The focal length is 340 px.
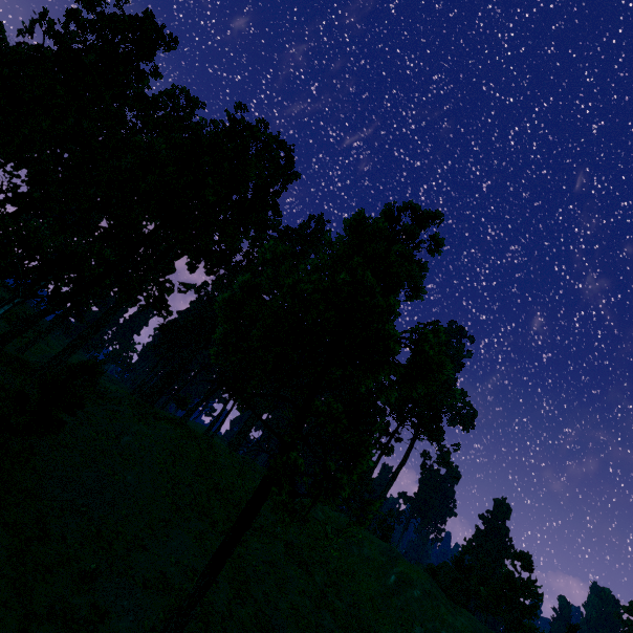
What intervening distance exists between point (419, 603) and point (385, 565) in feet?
14.2

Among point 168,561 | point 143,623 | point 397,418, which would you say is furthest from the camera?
point 397,418

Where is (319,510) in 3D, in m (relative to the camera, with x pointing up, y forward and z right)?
(-20.51, 35.56, 0.28)

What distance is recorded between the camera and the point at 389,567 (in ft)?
110

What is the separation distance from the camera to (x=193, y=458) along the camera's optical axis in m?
27.5

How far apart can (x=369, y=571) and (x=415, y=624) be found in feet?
17.6

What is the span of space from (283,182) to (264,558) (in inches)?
1546

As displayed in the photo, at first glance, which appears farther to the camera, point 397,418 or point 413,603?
point 397,418

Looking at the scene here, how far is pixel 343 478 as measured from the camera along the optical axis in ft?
27.0

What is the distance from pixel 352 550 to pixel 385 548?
4.70 meters

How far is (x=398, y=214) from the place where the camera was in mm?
17953

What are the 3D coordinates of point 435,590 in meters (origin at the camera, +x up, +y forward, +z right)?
(-26.41, 32.47, 11.50)

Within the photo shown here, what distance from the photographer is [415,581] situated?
32.5 m

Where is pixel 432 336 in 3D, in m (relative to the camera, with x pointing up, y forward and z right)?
(-0.60, 10.28, 3.55)

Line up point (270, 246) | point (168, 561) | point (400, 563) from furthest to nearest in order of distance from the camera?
point (400, 563)
point (168, 561)
point (270, 246)

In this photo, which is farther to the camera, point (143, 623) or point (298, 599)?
point (298, 599)

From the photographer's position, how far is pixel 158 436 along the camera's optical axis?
1028 inches

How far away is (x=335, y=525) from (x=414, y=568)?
8.87m

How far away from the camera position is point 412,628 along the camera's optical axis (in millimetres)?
27535

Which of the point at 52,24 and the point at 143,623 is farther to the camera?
the point at 52,24

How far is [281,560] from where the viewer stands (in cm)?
2536

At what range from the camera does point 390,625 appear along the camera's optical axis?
27.3 m

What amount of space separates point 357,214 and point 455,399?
8.50m
